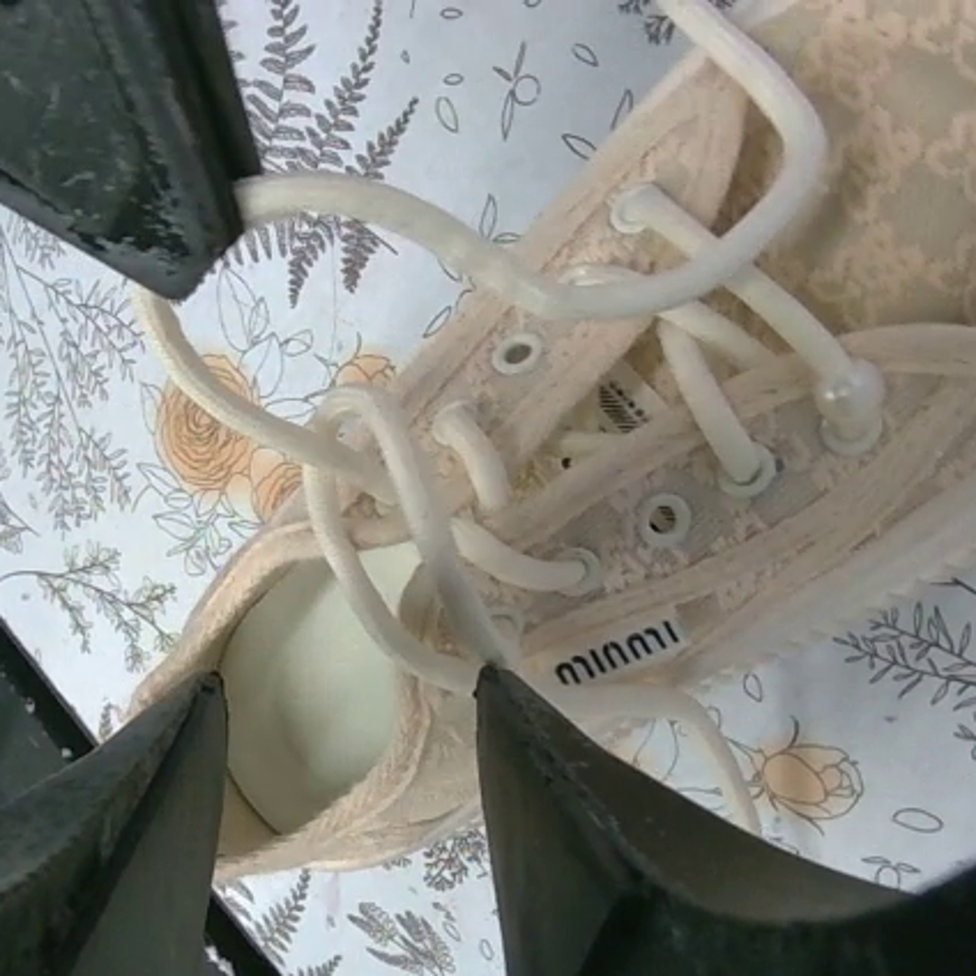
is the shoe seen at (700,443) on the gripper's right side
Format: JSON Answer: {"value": true}
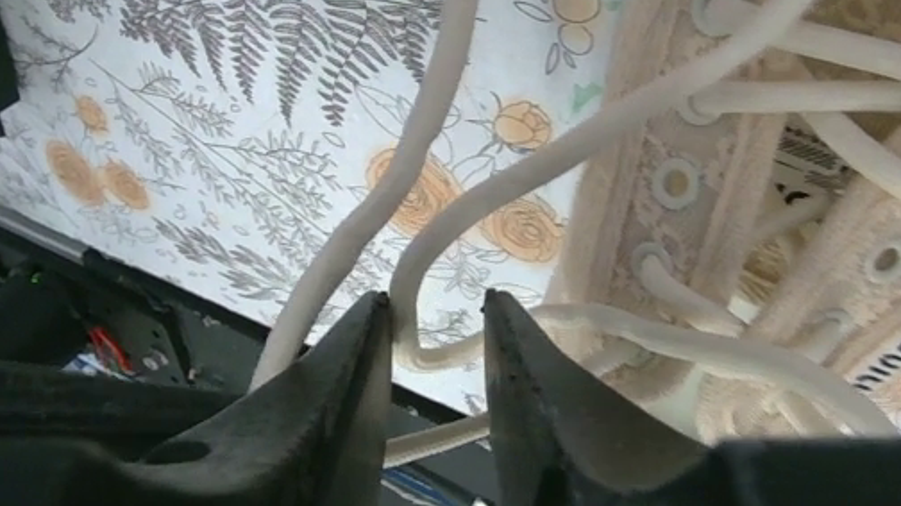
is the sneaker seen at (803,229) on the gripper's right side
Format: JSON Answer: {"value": true}
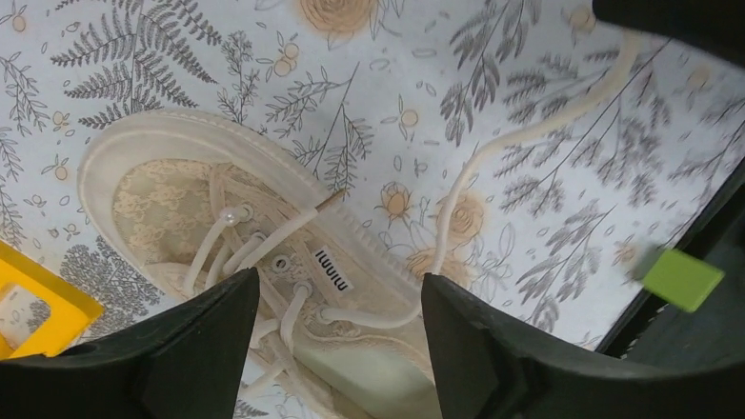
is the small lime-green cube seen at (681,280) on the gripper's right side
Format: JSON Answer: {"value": true}
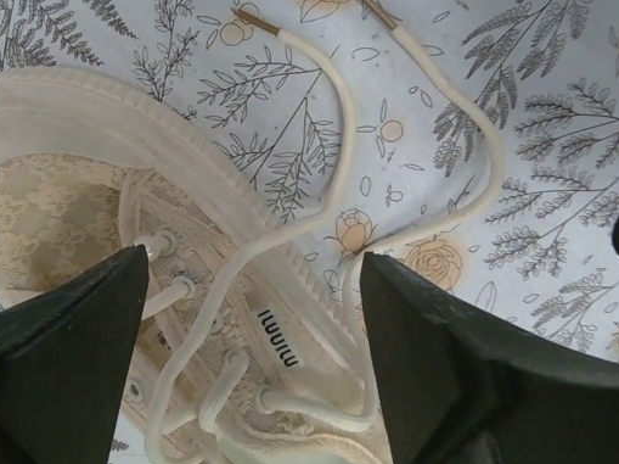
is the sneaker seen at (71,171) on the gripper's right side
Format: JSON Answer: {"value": false}
